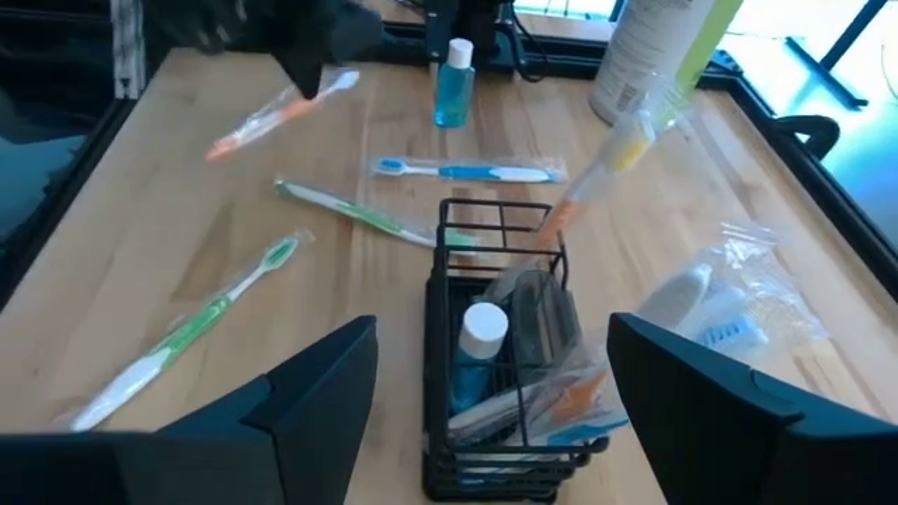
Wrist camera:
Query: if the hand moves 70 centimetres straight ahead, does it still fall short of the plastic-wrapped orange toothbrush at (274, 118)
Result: no
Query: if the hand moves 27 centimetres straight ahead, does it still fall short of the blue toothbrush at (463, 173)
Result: yes
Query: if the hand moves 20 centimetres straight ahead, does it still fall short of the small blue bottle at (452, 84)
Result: yes
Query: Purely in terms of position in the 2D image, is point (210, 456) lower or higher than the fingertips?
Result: lower
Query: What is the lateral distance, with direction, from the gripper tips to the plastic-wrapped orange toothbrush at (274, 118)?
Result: 7.9 inches to the left
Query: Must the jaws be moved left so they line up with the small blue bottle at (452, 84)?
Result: yes
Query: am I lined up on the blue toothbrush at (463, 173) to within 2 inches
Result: yes
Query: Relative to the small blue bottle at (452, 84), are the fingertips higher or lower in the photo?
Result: lower
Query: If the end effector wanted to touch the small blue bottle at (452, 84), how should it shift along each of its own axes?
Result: 0.7 inches to the left, 2.1 inches up, 15.5 inches forward
